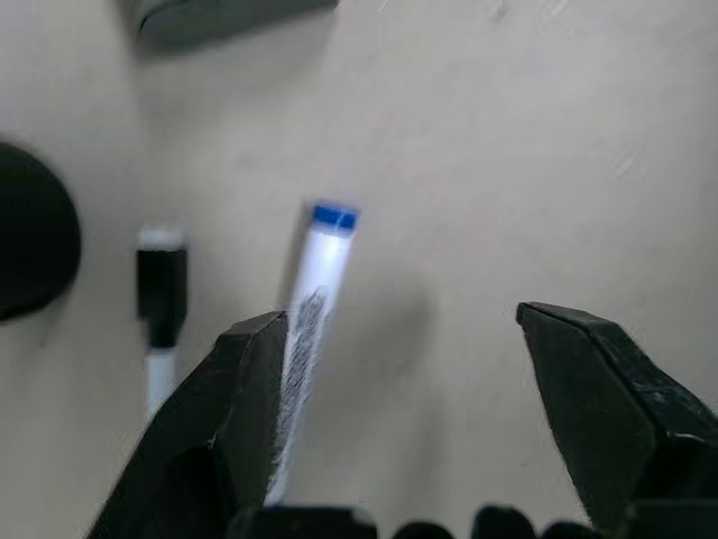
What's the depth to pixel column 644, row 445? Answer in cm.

Roughly 6.2 cm from the viewpoint.

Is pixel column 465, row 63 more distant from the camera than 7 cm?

yes

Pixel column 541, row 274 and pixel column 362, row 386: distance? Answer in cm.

My estimate is 6.6 cm.

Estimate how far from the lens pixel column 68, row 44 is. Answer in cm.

The depth is 12.9 cm.

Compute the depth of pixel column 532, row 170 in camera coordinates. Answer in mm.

Its depth is about 131 mm.

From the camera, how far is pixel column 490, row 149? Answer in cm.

Roughly 13.1 cm.

